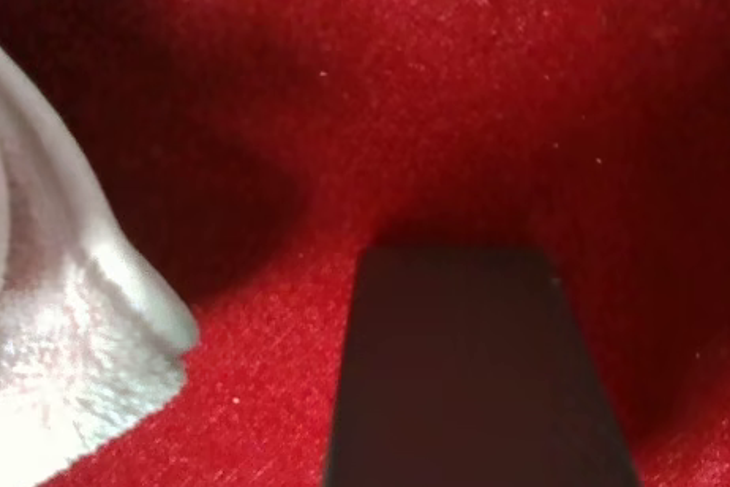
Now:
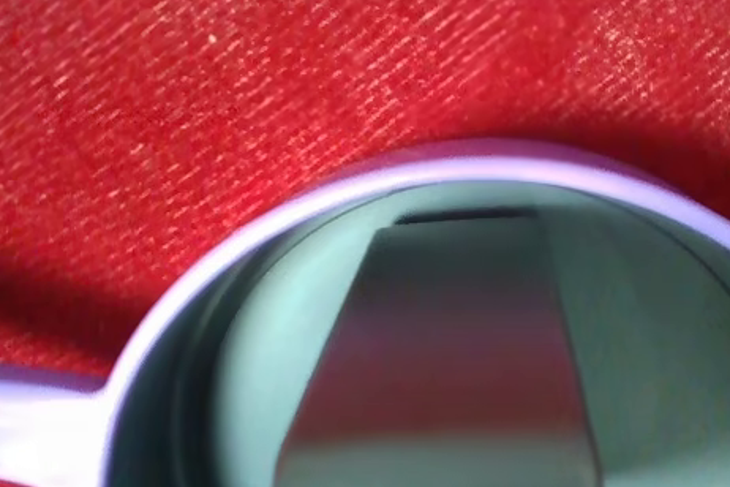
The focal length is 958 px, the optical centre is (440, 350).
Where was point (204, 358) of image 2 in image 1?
out of view
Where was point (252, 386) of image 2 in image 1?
out of view
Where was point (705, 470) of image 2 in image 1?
out of view
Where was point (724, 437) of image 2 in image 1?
out of view
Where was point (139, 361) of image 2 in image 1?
out of view
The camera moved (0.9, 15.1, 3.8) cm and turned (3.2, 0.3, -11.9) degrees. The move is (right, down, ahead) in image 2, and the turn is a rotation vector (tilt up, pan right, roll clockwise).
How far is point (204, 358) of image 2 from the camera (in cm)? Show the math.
Same point in image 1: out of view, so can't triangulate
Depth ≈ 20.0 cm
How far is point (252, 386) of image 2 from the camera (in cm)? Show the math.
Same point in image 1: out of view, so can't triangulate
Depth ≈ 20.5 cm
